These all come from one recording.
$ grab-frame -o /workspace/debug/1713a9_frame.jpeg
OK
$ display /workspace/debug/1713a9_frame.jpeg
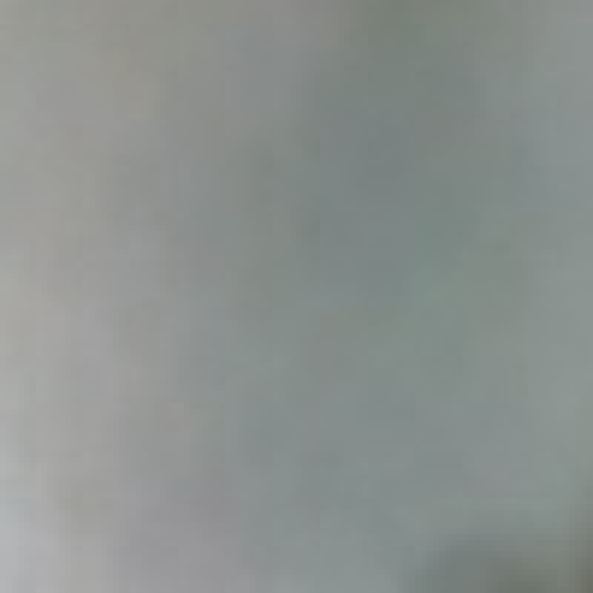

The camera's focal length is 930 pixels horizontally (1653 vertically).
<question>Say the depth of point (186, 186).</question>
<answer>13.6 centimetres</answer>
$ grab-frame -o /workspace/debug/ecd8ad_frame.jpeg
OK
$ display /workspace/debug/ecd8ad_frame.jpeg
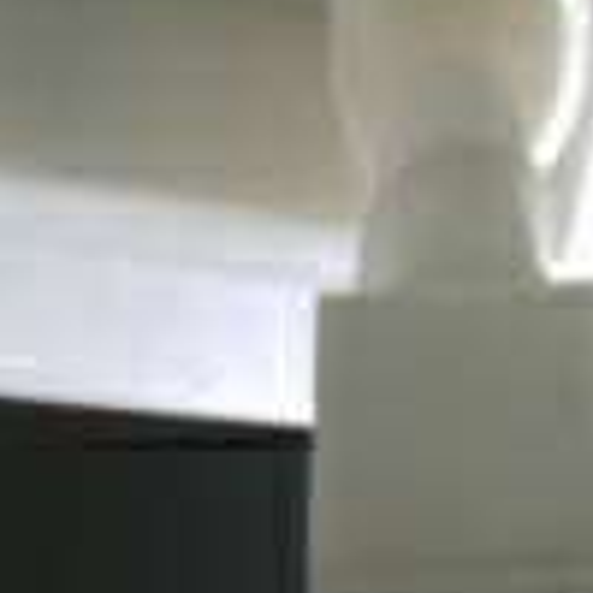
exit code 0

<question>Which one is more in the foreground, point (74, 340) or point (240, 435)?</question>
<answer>point (74, 340)</answer>
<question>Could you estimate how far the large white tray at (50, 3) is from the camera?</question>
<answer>14.1 centimetres</answer>
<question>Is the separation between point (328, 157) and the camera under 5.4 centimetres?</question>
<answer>no</answer>
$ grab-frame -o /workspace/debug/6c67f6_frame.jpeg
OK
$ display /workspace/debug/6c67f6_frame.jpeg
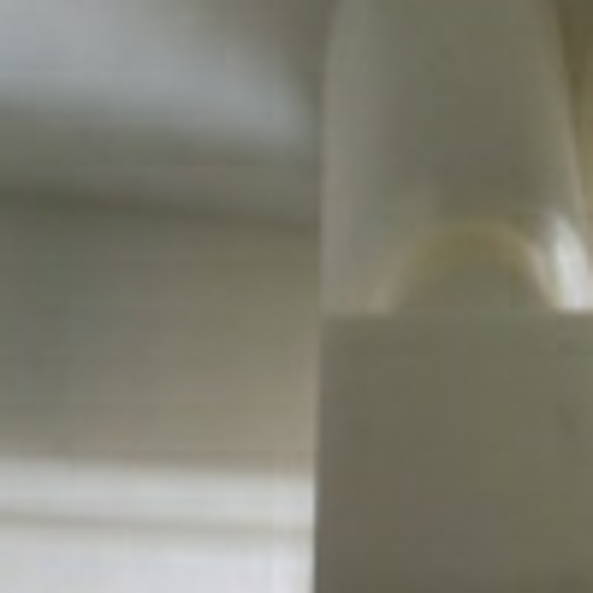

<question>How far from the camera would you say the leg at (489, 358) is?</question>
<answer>9.1 centimetres</answer>
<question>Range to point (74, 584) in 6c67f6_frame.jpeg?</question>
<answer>13.2 centimetres</answer>
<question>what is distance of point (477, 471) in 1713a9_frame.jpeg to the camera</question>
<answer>14.1 centimetres</answer>
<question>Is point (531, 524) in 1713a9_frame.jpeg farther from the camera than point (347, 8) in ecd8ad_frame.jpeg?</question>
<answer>yes</answer>
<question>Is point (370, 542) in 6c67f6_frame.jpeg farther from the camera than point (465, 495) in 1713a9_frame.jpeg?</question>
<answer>no</answer>
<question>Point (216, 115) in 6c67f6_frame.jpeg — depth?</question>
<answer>13.2 centimetres</answer>
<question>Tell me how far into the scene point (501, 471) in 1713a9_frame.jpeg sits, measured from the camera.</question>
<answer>14.1 centimetres</answer>
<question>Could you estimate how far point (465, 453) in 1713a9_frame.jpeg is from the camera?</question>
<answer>14.0 centimetres</answer>
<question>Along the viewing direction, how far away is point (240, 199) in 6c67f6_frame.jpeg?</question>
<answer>13.9 centimetres</answer>
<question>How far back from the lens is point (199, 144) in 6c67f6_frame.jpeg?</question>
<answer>13.5 centimetres</answer>
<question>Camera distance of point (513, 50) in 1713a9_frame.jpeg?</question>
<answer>12.9 centimetres</answer>
